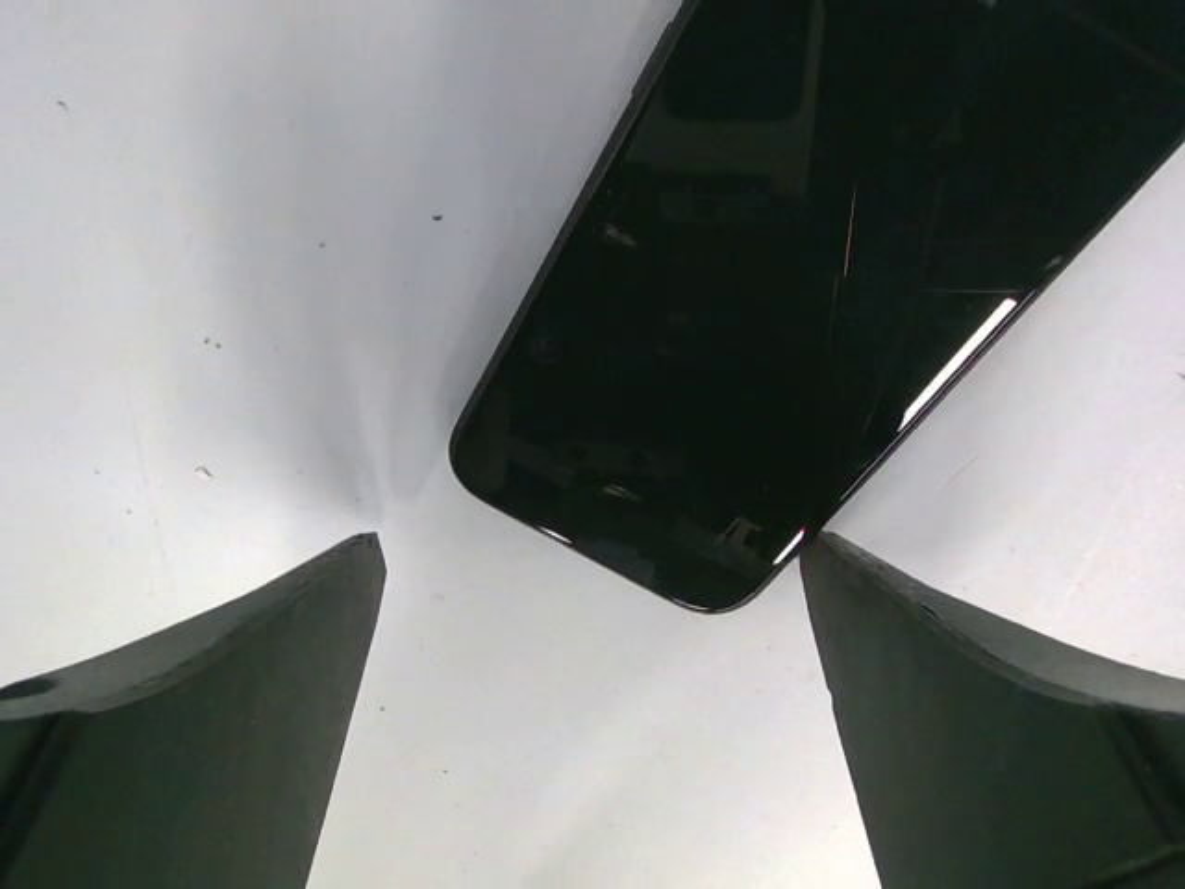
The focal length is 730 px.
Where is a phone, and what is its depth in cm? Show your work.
Pixel: (837, 189)
Edge pixels: (640, 82), (957, 376)
Size in the image = sqrt((957 - 640)**2 + (376 - 82)**2) = 432 px
True size ~ 7.6 cm
Distance = focal length * true size / size in the image = 730 * 7.6 / 432 = 12.8 cm
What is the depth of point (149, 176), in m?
0.133
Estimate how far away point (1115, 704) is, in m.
0.060
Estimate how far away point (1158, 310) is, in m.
0.126
